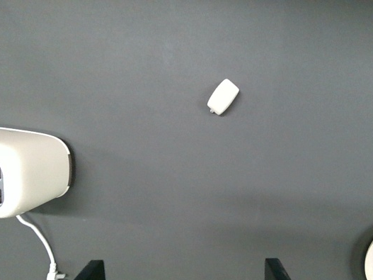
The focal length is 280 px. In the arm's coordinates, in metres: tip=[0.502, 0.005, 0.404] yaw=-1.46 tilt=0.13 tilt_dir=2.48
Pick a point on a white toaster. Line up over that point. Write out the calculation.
White toaster: pixel (20, 171)
Where the gripper would land: (216, 167)
Gap right in the picture ≈ -0.313 m
Gap up in the picture ≈ 0.020 m
Picture right, in the arm's axes = (cos(yaw), sin(yaw)) = (cos(-1.46), sin(-1.46)) = (0.111, -0.994)
Picture up, in the arm's axes = (-sin(yaw), cos(yaw)) = (0.994, 0.111)
Move = gap right × picture right + gap up × picture up = -0.313 × (0.111, -0.994) + 0.020 × (0.994, 0.111) = (-0.015, 0.313) m
Goal = tip + move = (0.502, 0.005) + (-0.015, 0.313) = (0.487, 0.318) m
Distance to move = √((-0.015)² + 0.313²) = 0.313 m
Lined up before moving (within 0.02 m)? 0.313 ≥ 0.02, so no
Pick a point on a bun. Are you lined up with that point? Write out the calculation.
Bun: pixel (223, 96)
Where the gripper would land: (216, 167)
Gap right in the picture ≈ 0.016 m
Gap up in the picture ≈ 0.137 m
Picture right, in the arm's axes = (cos(yaw), sin(yaw)) = (cos(-1.46), sin(-1.46)) = (0.111, -0.994)
Picture up, in the arm's axes = (-sin(yaw), cos(yaw)) = (0.994, 0.111)
Move = gap right × picture right + gap up × picture up = 0.016 × (0.111, -0.994) + 0.137 × (0.994, 0.111) = (0.138, -0.001) m
Goal = tip + move = (0.502, 0.005) + (0.138, -0.001) = (0.640, 0.004) m
Distance to move = √(0.138² + (-0.001)²) = 0.138 m
Lined up (within 0.02 m)? 0.138 ≥ 0.02, so no
